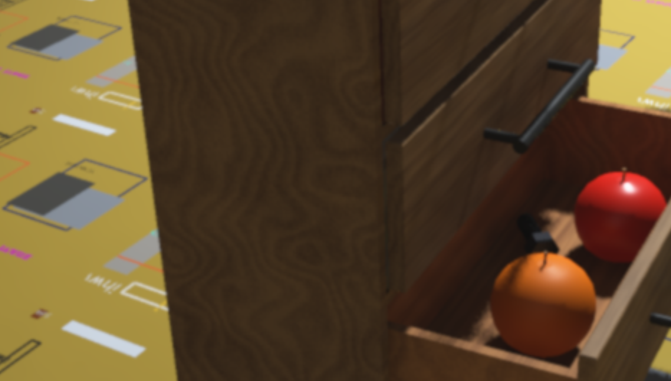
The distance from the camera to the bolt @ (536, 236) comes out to 1.084 m.
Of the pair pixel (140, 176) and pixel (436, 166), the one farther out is pixel (140, 176).
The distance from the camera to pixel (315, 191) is 0.829 m.
